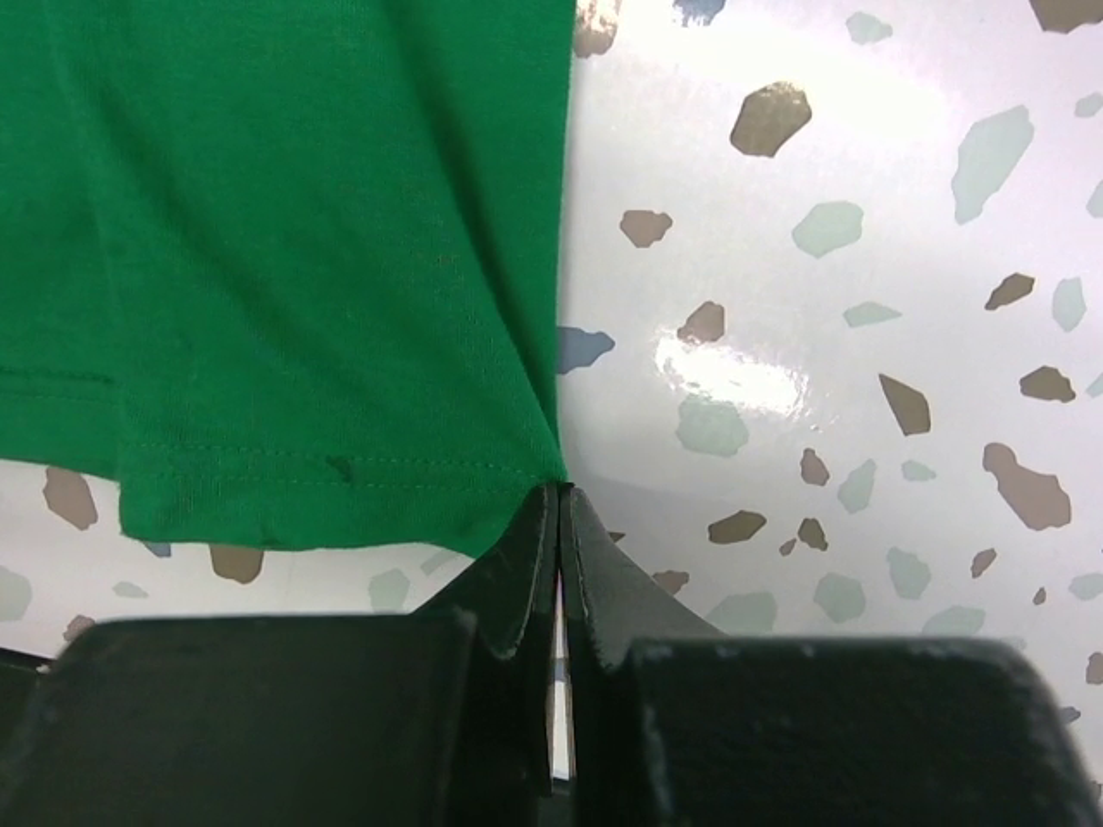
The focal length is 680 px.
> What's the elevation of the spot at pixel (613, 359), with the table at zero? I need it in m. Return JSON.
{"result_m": 0.000}
